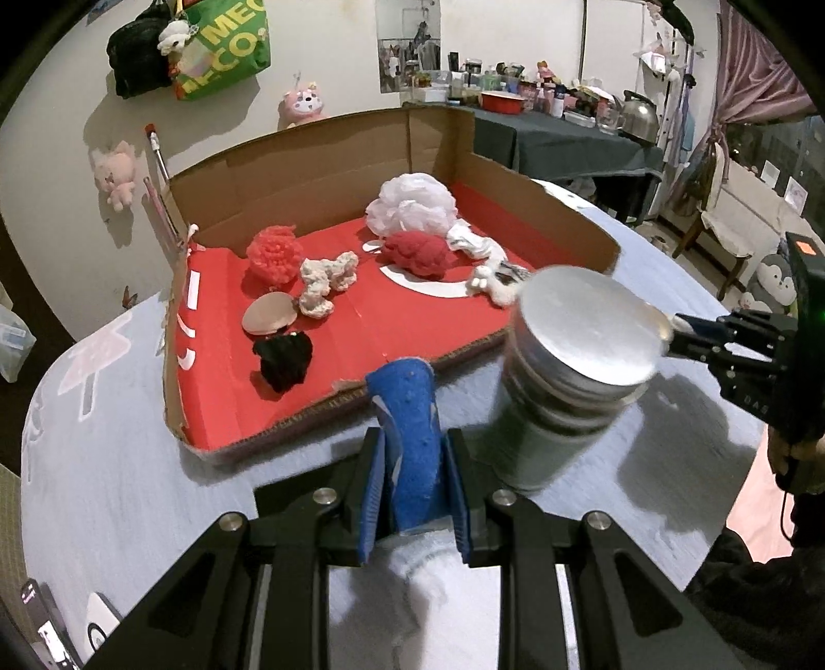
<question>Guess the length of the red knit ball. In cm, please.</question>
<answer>The longest measurement of the red knit ball is around 7.3 cm.</answer>
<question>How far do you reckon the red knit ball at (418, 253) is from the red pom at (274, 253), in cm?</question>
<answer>Going straight from the red knit ball to the red pom covers 13.4 cm.</answer>
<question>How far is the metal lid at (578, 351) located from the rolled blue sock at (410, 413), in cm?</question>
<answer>The direct distance between the metal lid and the rolled blue sock works out to 6.5 cm.</answer>
